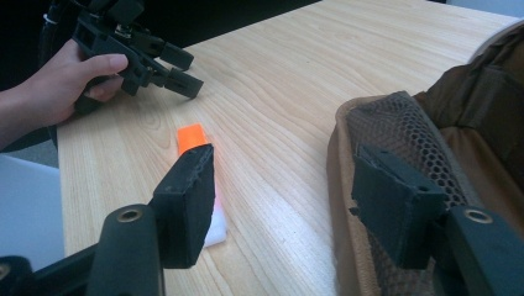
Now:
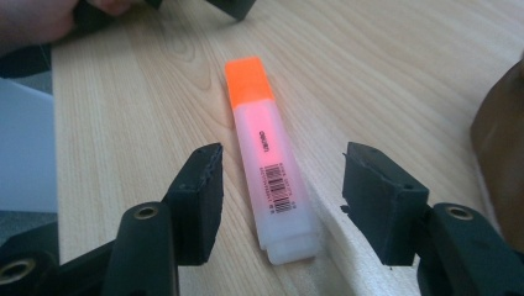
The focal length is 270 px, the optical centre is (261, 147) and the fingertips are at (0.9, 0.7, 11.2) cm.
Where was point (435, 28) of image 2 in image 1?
[322, 93]
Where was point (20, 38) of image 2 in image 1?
[36, 123]
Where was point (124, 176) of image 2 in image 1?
[108, 209]
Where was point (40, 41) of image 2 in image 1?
[49, 124]
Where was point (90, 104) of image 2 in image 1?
[86, 164]
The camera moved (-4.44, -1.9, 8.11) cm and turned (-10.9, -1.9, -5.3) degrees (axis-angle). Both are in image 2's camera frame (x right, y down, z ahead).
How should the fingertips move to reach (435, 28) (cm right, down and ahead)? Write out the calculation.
Same point in image 1: (322, 93)
Lens distortion: small
With the camera's turn undone = (322, 93) rotated by (10.9, 1.9, 5.3) degrees = (343, 43)
Disparity in x = 343 - 435 = -92 px
Pixels from centre = 343 - 261 = 82 px
Depth = (focal length * move right - pixels from centre * move ahead) / disparity = (270 * (-4.44) - 82 * 8.11) / (-92) = (-1198.8 - 665.02) / (-92) = -1863.82 / (-92) = 20.3 cm
Right of the camera ≈ 13.3 cm
Down from the camera ≈ -9.0 cm
From the fingertips = (right, down, depth) - fingertips = (13.3, -9.0, 20.3) - (0.9, 0.7, 11.2) = (12.4, -9.7, 9.1) cm
Would closing now pinch that exact spot? no
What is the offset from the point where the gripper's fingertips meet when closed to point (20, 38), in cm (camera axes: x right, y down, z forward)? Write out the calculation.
Same point in image 1: (36, 123)
Lens distortion: small
With the camera's turn undone = (36, 123) rotated by (10.9, 1.9, 5.3) degrees = (47, 50)
Disparity in x = 47 - 20 = 27 px
Pixels from centre = 47 - 261 = -214 px
Depth = (focal length * move right - pixels from centre * move ahead) / disparity = (270 * (-4.44) - (-214) * 8.11) / 27 = (-1198.8 - (-1735.54)) / 27 = 536.74 / 27 = 19.9 cm
Right of the camera ≈ -17.9 cm
Down from the camera ≈ -8.2 cm
From the fingertips = (right, down, depth) - fingertips = (-17.9, -8.2, 19.9) - (0.9, 0.7, 11.2) = (-18.8, -8.9, 8.7) cm
Would closing now pinch that exact spot? no
